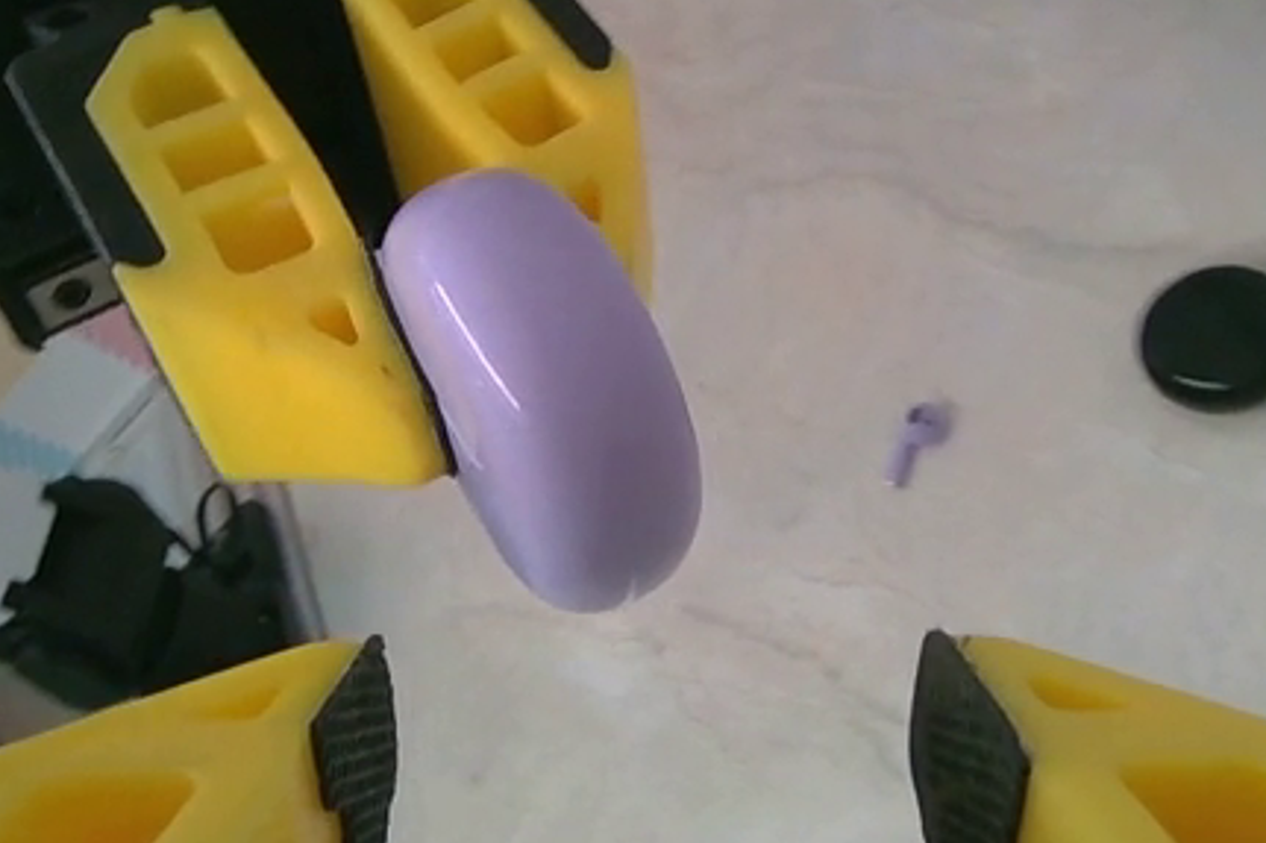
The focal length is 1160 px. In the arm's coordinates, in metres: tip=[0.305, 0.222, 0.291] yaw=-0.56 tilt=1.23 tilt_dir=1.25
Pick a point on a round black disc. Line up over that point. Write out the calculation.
Round black disc: pixel (1223, 336)
Going straight down, the gripper lands: below the image
Error right in the image ≈ 0.039 m
Error up in the image ≈ 0.178 m
Image right, in the arm's axes = (cos(yaw), sin(yaw)) = (cos(-0.56), sin(-0.56)) = (0.847, -0.531)
Image up, in the arm's axes = (-sin(yaw), cos(yaw)) = (0.531, 0.847)
Move = error right × image right + error up × image up = 0.039 × (0.847, -0.531) + 0.178 × (0.531, 0.847) = (0.128, 0.130) m
Goal = tip + move = (0.305, 0.222) + (0.128, 0.130) = (0.433, 0.352) m
Distance to move = √(0.128² + 0.130²) = 0.182 m
Lined up before moving (within 0.02 m)? 0.182 ≥ 0.02, so no
